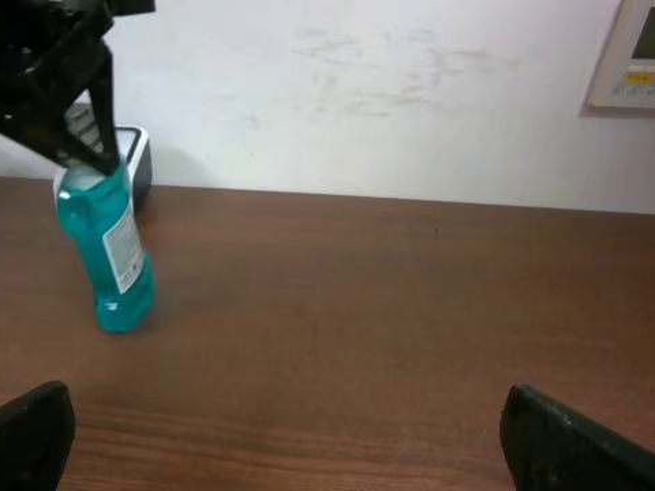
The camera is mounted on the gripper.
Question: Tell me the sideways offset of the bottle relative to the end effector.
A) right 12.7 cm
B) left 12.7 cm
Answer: B

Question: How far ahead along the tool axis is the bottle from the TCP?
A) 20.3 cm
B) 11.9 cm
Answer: A

